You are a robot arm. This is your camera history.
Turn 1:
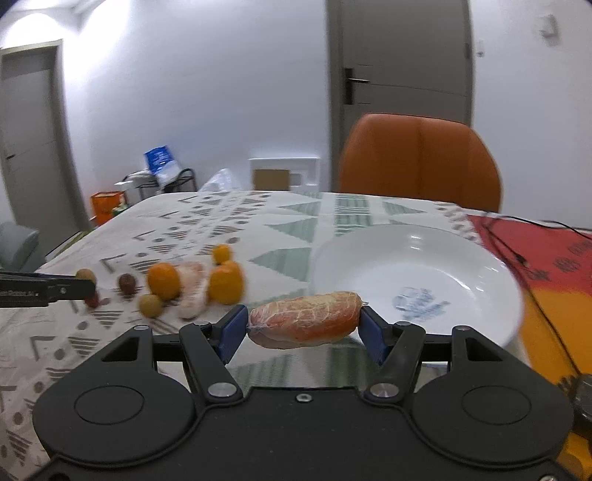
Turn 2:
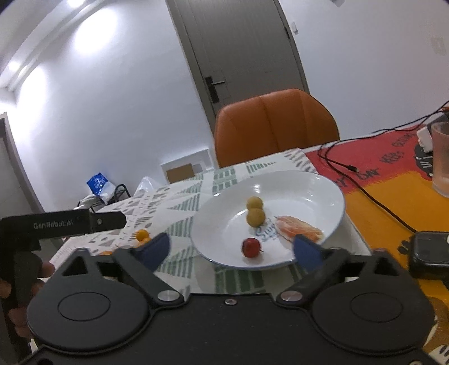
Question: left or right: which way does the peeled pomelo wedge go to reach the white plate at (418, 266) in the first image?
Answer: right

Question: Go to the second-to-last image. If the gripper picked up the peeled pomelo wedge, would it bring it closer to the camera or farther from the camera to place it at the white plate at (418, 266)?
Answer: farther

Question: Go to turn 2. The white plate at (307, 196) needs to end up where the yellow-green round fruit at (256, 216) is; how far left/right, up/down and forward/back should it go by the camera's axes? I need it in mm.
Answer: left 78, then down 25, then back 7

